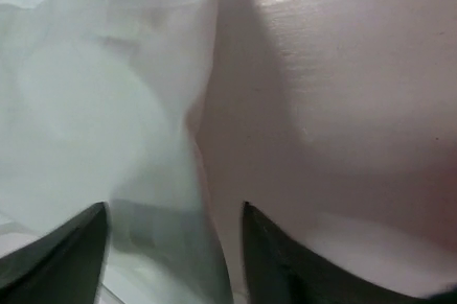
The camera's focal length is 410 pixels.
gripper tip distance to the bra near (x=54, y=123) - 0.064 m
